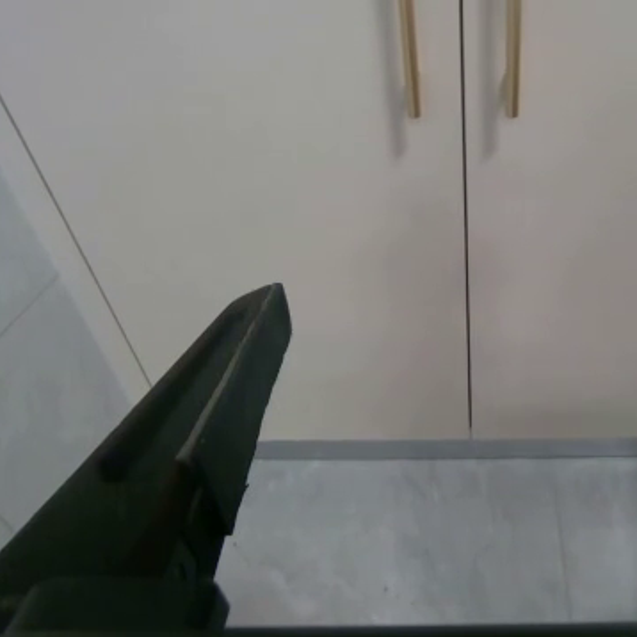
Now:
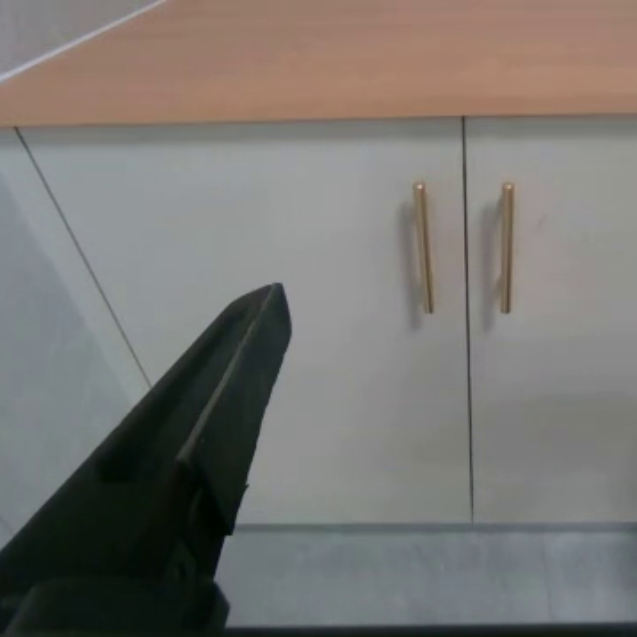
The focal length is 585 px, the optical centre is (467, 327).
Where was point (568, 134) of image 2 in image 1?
out of view
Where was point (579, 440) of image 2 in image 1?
[597, 321]
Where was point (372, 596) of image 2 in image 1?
[354, 526]
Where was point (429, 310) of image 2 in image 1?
[415, 117]
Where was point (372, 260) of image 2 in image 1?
[344, 45]
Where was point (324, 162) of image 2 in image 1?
out of view
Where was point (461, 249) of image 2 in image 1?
[456, 28]
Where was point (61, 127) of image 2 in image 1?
out of view
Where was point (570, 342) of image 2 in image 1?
[590, 175]
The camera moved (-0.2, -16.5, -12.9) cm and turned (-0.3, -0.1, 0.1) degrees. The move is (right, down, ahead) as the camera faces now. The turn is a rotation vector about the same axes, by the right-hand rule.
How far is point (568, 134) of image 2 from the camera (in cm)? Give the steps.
Match in image 1: out of view, so can't triangulate
Depth ≈ 51.7 cm
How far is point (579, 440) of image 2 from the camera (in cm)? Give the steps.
Match in image 1: (597, 321)
Lens distortion: small
Without the rotation = (597, 321) rotated by (0.3, 0.1, -0.1) degrees = (598, 318)
Parallax in y = 318 − 440 = -122 px
Pixels from centre = 318 − 327 = -9 px
Depth = (focal length × move down − pixels from centre × move ahead) / parallax = (585 × (-16.5) − (-9) × (-12.9)) / (-122) = (-9652.5 − 116.1) / (-122) = -9768.6 / (-122) = 80.1 cm
